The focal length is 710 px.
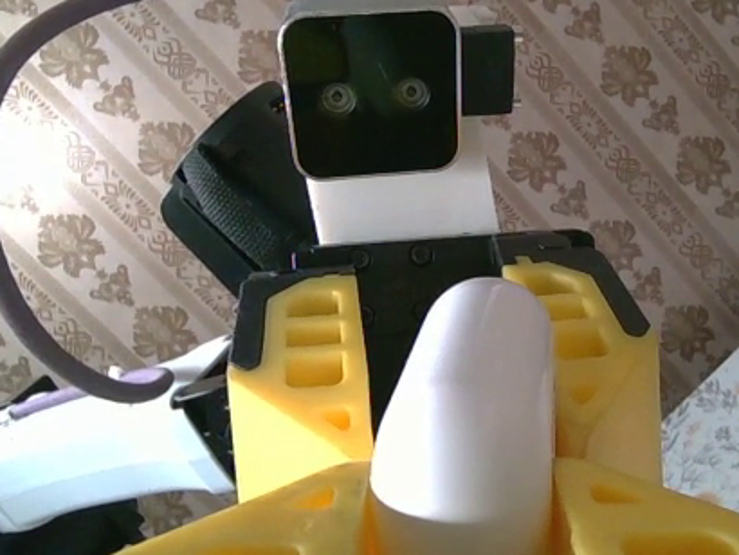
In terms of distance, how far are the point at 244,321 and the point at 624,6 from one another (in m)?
0.73

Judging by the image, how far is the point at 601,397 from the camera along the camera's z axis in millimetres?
123

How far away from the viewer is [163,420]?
354 mm

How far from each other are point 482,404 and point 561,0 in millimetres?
749

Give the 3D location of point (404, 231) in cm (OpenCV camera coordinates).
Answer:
(1.0, -1.3, 20.1)

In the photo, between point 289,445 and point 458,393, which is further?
point 289,445

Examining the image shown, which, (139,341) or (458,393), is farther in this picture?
(139,341)

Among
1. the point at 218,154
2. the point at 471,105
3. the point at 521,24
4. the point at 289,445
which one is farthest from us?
the point at 521,24

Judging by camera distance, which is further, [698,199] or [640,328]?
[698,199]

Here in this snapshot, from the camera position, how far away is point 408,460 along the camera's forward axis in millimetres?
80

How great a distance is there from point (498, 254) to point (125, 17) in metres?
0.68

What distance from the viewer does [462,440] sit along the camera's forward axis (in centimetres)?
7.9

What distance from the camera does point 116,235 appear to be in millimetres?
774

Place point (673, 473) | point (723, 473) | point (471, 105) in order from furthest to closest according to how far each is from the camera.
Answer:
point (673, 473)
point (723, 473)
point (471, 105)

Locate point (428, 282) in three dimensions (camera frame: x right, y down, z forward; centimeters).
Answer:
(1.6, 0.1, 18.5)

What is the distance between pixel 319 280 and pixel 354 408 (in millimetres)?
47

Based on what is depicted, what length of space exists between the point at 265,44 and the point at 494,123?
10.13 inches

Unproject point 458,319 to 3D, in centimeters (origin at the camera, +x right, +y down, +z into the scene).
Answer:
(1.3, 0.6, 10.0)

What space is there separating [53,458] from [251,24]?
493 mm

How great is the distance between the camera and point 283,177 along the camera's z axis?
10.75 inches

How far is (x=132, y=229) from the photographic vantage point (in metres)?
0.77

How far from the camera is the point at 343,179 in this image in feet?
0.61

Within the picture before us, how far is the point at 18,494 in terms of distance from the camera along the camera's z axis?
0.42 meters
